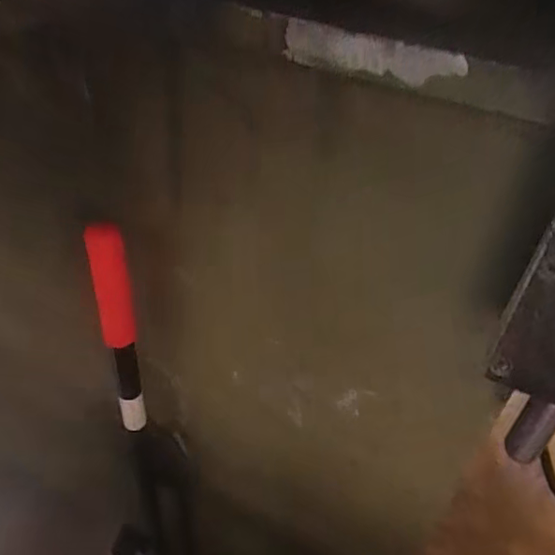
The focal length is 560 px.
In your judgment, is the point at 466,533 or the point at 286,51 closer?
the point at 286,51

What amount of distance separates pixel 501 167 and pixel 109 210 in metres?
0.322

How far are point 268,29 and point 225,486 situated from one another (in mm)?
518

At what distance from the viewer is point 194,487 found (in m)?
0.691

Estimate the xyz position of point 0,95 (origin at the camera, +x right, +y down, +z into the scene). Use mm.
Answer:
(-195, -128, 393)

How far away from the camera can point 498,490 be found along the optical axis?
35.60 inches

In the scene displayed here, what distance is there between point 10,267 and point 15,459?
0.504 meters

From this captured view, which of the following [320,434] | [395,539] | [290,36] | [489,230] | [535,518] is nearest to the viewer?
[290,36]

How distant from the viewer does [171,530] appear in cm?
86.7

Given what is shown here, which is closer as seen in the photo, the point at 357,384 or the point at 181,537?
the point at 357,384

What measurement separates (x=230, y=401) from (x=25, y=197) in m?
0.258

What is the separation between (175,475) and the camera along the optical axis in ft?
2.269

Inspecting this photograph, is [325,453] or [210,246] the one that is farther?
[325,453]

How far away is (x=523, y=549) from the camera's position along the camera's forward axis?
0.792 m

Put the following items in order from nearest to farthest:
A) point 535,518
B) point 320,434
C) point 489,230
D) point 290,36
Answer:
point 290,36 < point 489,230 < point 320,434 < point 535,518

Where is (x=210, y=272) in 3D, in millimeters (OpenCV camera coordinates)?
(-52, -4, 426)

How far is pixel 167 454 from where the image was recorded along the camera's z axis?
644mm

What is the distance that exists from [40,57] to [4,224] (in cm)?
25.8

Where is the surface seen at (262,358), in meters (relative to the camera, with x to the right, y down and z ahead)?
(-0.012, 0.067, 0.458)

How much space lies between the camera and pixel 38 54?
0.319m

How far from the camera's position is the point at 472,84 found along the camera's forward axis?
0.239 metres

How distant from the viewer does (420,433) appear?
426mm

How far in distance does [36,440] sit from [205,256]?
2.202 feet
